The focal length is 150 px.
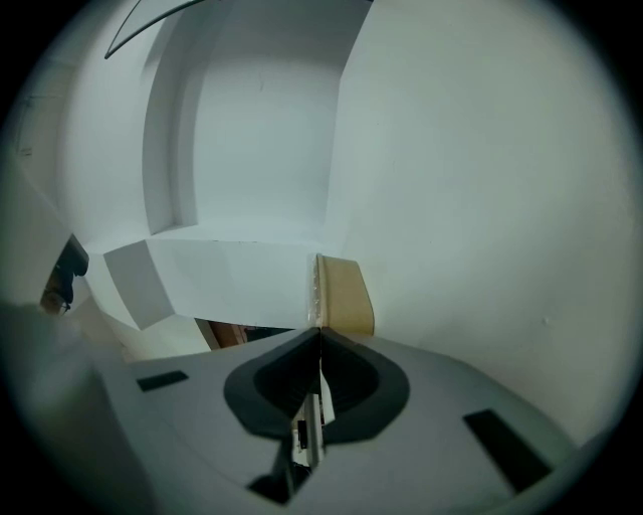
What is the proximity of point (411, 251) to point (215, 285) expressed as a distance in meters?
0.63

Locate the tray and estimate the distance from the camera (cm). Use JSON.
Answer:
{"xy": [344, 293], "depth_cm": 12.9}

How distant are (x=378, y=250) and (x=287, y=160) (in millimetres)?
551

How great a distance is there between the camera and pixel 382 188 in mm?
121

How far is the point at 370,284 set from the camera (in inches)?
5.44

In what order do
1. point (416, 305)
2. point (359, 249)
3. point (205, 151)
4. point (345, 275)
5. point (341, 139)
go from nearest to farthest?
1. point (416, 305)
2. point (345, 275)
3. point (359, 249)
4. point (341, 139)
5. point (205, 151)

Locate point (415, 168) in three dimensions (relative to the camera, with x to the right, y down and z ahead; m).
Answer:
(0.059, -0.054, 0.079)

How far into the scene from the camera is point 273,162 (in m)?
0.51

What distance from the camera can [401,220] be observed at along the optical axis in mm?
96

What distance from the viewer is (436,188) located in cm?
6.4

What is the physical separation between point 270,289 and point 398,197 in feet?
1.70

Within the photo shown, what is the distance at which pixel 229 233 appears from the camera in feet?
1.62

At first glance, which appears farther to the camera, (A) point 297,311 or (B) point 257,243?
(A) point 297,311

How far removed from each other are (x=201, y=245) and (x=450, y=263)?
1.979 ft

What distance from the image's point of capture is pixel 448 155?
5.3 cm

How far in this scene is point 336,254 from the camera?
0.28 metres

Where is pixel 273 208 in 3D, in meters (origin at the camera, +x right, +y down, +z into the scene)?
(-0.193, -0.188, 0.582)

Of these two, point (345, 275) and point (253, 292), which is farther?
point (253, 292)
